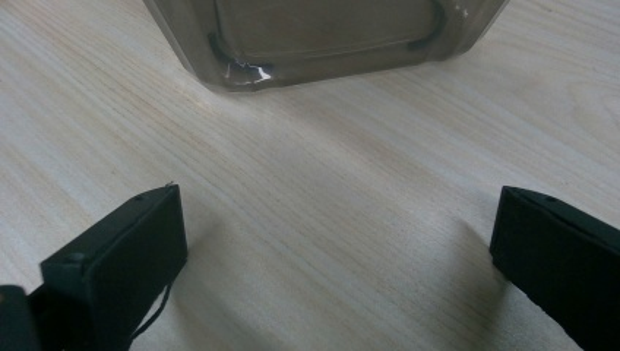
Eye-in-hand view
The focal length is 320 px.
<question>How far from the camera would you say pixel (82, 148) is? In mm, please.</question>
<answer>115 millimeters</answer>
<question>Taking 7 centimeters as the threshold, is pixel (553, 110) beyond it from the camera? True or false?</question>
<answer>true</answer>
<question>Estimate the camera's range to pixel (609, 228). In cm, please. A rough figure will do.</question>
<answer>6 centimeters</answer>
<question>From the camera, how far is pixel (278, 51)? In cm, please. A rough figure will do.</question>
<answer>13 centimeters</answer>
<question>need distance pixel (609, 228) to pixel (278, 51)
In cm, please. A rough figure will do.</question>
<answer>12 centimeters</answer>
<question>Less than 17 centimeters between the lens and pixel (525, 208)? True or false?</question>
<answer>true</answer>
